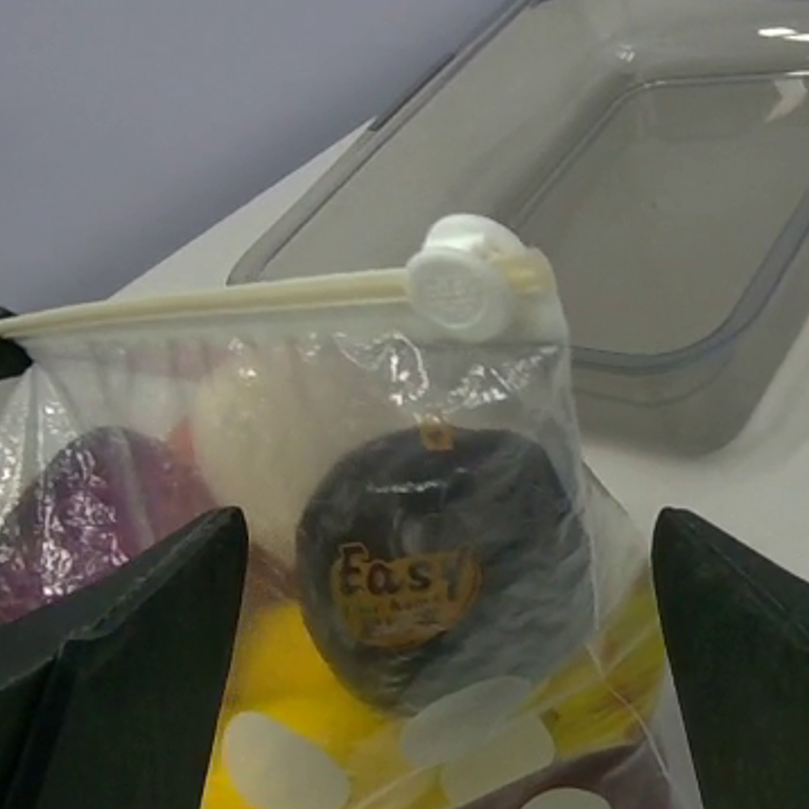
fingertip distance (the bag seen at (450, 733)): 5 cm
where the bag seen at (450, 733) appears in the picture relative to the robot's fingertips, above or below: below
